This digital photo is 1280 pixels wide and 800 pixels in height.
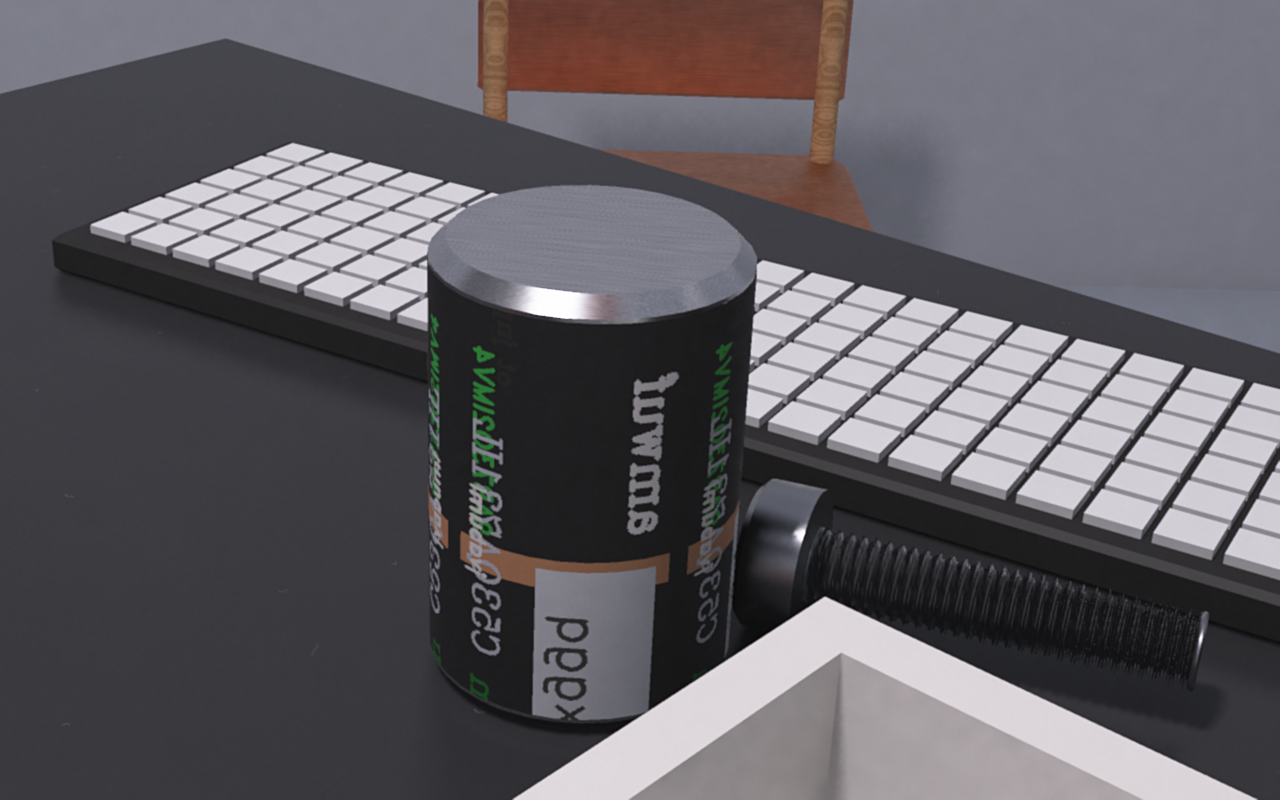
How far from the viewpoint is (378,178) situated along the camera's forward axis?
2.362ft

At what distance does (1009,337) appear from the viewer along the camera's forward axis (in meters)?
0.61

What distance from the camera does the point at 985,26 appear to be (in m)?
2.91

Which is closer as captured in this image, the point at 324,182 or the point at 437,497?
the point at 437,497

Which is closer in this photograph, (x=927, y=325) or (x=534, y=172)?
(x=927, y=325)

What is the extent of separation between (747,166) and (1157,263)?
117.2 cm

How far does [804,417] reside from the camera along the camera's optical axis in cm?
55.4

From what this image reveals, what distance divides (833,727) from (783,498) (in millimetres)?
125

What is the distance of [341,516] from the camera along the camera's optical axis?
20.65 inches

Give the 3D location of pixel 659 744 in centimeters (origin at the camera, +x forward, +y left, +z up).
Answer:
(31.4, -0.3, -5.7)

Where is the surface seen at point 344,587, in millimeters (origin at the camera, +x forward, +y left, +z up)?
(492, 77, -49)

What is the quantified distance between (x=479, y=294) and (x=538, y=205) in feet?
0.15

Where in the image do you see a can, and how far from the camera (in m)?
[585, 447], 0.405 m

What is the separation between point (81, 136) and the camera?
31.47 inches

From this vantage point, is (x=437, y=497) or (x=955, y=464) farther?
(x=955, y=464)

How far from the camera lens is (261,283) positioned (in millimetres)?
632

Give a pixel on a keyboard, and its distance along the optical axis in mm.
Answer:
(822, 386), 573 mm

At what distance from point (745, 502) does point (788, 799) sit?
0.20m

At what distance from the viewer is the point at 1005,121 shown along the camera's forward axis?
2.98 m
